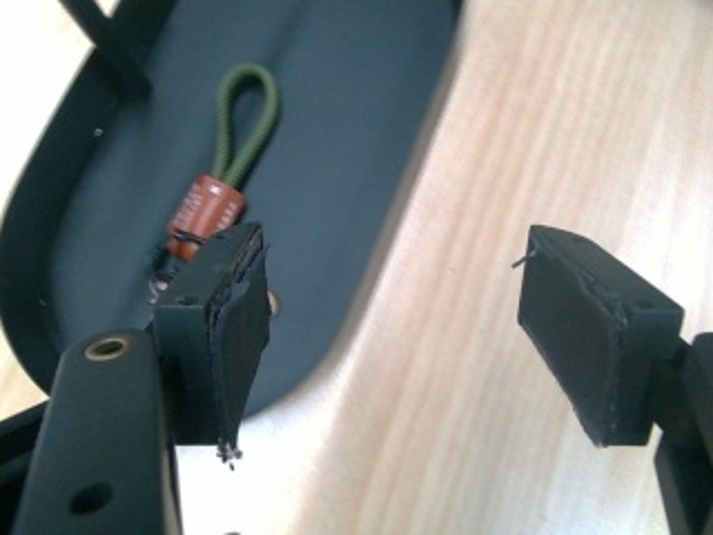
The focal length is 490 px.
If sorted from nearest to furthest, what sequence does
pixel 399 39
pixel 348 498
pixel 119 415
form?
pixel 119 415 → pixel 348 498 → pixel 399 39

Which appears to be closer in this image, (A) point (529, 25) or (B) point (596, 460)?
(B) point (596, 460)

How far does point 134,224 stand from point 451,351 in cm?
16.4

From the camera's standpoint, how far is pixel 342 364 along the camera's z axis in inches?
8.79

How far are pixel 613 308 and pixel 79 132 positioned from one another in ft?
0.791

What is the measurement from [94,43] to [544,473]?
272 millimetres

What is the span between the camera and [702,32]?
0.256 metres

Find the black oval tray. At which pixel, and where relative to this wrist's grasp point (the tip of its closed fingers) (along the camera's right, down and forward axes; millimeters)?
[362,210], offset (-4, -23, 130)

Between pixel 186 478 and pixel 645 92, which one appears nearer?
pixel 186 478

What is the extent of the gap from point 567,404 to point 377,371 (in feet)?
0.289

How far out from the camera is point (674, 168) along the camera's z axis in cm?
24.1

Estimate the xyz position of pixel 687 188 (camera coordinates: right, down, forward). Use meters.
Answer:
(0.167, -0.040, 0.239)

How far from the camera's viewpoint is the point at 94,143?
0.241 m

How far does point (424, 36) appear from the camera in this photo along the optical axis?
25.6 cm

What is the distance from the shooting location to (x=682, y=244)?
0.766 feet

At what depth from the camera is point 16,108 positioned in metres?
0.249

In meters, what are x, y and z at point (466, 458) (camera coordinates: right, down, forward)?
(0.049, 0.085, 0.215)

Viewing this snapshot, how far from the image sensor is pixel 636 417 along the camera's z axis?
3.13 inches
